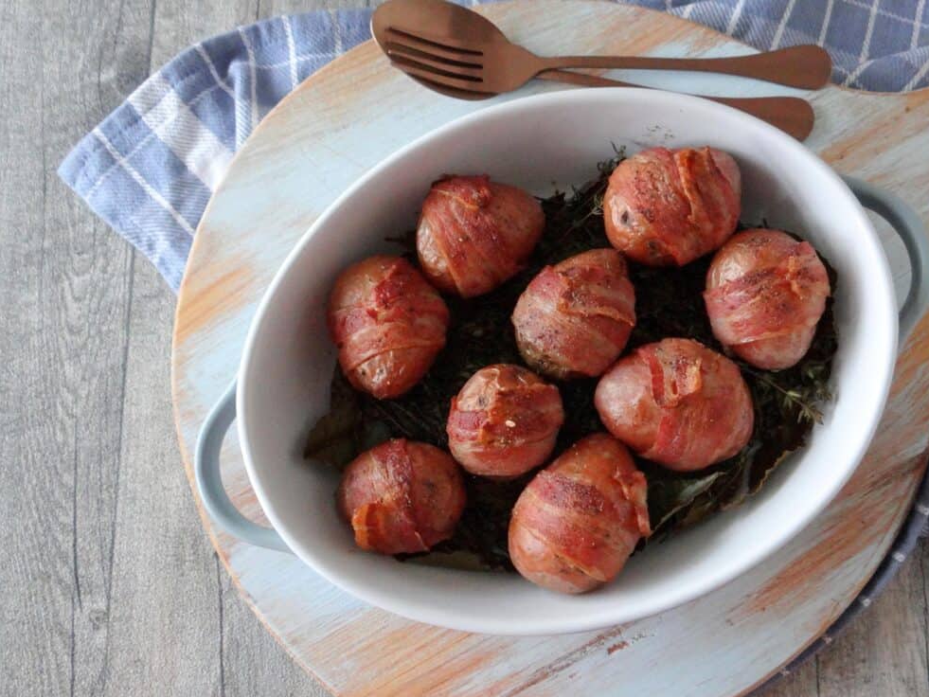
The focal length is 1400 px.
Query: Looking at this photo, what's the depth of the copper spoon at <759, 108>? (Unit: cm)
Result: 64.5 centimetres
Query: If I'm looking through this camera, how far away is the bacon-wrapped potato at <580, 518>? (Unit: cm)
Result: 56.1 centimetres
Query: Could you tell me the width of the white ceramic dish rim? (Unit: cm)
Result: 21.3 centimetres
